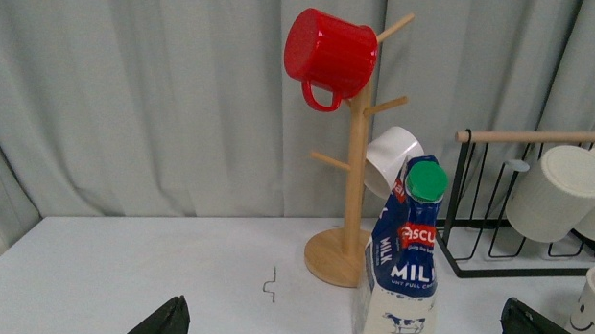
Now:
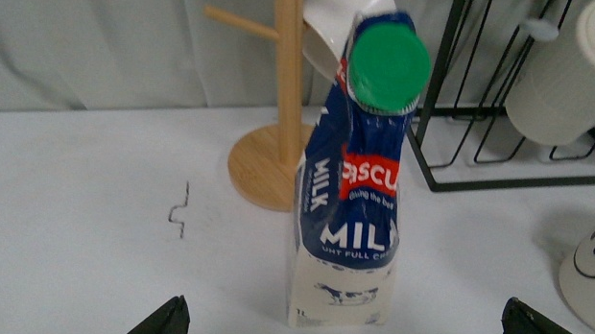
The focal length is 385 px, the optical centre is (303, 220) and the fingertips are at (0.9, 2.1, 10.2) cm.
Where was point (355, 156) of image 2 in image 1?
[411, 225]
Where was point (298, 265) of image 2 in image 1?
[372, 300]
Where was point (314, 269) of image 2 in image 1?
[384, 300]
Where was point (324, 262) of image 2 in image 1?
[392, 293]
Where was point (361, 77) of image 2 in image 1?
[414, 184]
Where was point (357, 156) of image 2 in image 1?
[412, 225]
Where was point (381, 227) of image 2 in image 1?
[426, 267]
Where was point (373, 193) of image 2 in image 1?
[421, 246]
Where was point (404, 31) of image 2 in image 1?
[433, 164]
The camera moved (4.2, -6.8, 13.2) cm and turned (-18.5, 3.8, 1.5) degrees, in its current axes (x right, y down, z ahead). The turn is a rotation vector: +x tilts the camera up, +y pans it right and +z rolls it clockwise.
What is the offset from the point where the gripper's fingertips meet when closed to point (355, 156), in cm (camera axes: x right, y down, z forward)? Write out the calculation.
In image 1: (411, 225)
Lens distortion: small
With the camera's turn undone = (411, 225) rotated by (18.5, -3.8, -1.5) degrees = (387, 95)
Parallax in y = 95 - 156 = -61 px
Pixels from centre = 95 - 220 = -125 px
Depth = (focal length * move down - pixels from centre * move ahead) / parallax = (385 * (-6.8) - (-125) * 13.2) / (-61) = (-2618 - (-1650)) / (-61) = -968 / (-61) = 15.9 cm
Right of the camera = (x - centre x) * depth / focal length = (355 - 303) * 15.9 / 385 = 2.1 cm
Down from the camera = (y - centre y) * depth / focal length = (156 - 220) * 15.9 / 385 = -2.6 cm
From the fingertips = (right, down, depth) - fingertips = (2.1, -2.6, 15.9) - (0.9, 2.1, 10.2) = (1.2, -4.7, 5.7) cm
Would the fingertips close on that exact spot? no
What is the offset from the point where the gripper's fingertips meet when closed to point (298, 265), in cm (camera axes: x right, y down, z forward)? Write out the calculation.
In image 1: (372, 300)
Lens distortion: small
With the camera's turn undone = (372, 300) rotated by (18.5, -3.8, -1.5) degrees = (345, 173)
Parallax in y = 173 - 265 = -92 px
Pixels from centre = 173 - 220 = -47 px
Depth = (focal length * move down - pixels from centre * move ahead) / parallax = (385 * (-6.8) - (-47) * 13.2) / (-92) = (-2618 - (-620.4)) / (-92) = -1997.6 / (-92) = 21.7 cm
Right of the camera = (x - centre x) * depth / focal length = (298 - 303) * 21.7 / 385 = -0.3 cm
Down from the camera = (y - centre y) * depth / focal length = (265 - 220) * 21.7 / 385 = 2.5 cm
From the fingertips = (right, down, depth) - fingertips = (-0.3, 2.5, 21.7) - (0.9, 2.1, 10.2) = (-1.2, 0.4, 11.5) cm
Would the fingertips close on that exact spot? no
